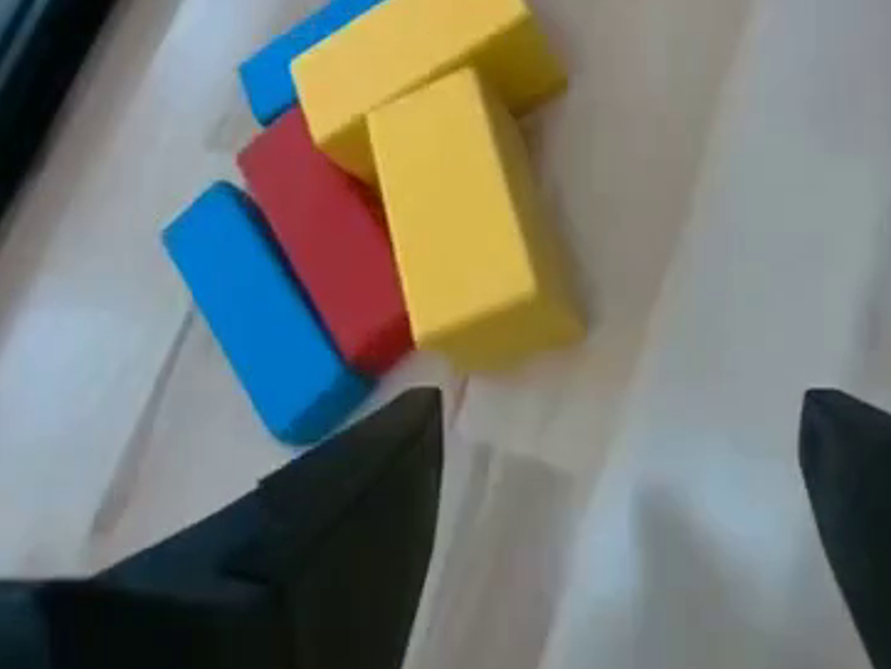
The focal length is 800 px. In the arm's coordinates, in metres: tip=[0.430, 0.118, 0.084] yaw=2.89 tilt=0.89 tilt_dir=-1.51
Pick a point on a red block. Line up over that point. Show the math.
Red block: pixel (314, 198)
Where the gripper would land: (717, 520)
Error right in the image ≈ -0.093 m
Error up in the image ≈ 0.085 m
Image right, in the arm's axes = (cos(yaw), sin(yaw)) = (cos(2.89), sin(2.89)) = (-0.969, 0.249)
Image up, in the arm's axes = (-sin(yaw), cos(yaw)) = (-0.249, -0.969)
Move = error right × image right + error up × image up = -0.093 × (-0.969, 0.249) + 0.085 × (-0.249, -0.969) = (0.069, -0.106) m
Target = tip + move = (0.430, 0.118) + (0.069, -0.106) = (0.499, 0.012) m
Distance to move = √(0.069² + (-0.106)²) = 0.126 m
Lined up before the move (within 0.02 m)? 0.126 ≥ 0.02, so no
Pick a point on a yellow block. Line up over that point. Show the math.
Yellow block: pixel (457, 20)
Where the gripper would land: (717, 520)
Error right in the image ≈ -0.043 m
Error up in the image ≈ 0.113 m
Image right, in the arm's axes = (cos(yaw), sin(yaw)) = (cos(2.89), sin(2.89)) = (-0.969, 0.249)
Image up, in the arm's axes = (-sin(yaw), cos(yaw)) = (-0.249, -0.969)
Move = error right × image right + error up × image up = -0.043 × (-0.969, 0.249) + 0.113 × (-0.249, -0.969) = (0.014, -0.120) m
Target = tip + move = (0.430, 0.118) + (0.014, -0.120) = (0.444, -0.002) m
Distance to move = √(0.014² + (-0.120)²) = 0.121 m
Lined up before the move (within 0.02 m)? 0.121 ≥ 0.02, so no
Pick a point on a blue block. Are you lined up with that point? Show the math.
Blue block: pixel (304, 388)
Where the gripper would land: (717, 520)
Error right in the image ≈ -0.091 m
Error up in the image ≈ 0.033 m
Image right, in the arm's axes = (cos(yaw), sin(yaw)) = (cos(2.89), sin(2.89)) = (-0.969, 0.249)
Image up, in the arm's axes = (-sin(yaw), cos(yaw)) = (-0.249, -0.969)
Move = error right × image right + error up × image up = -0.091 × (-0.969, 0.249) + 0.033 × (-0.249, -0.969) = (0.080, -0.055) m
Target = tip + move = (0.430, 0.118) + (0.080, -0.055) = (0.510, 0.063) m
Distance to move = √(0.080² + (-0.055)²) = 0.097 m
Lined up (within 0.02 m)? 0.097 ≥ 0.02, so no
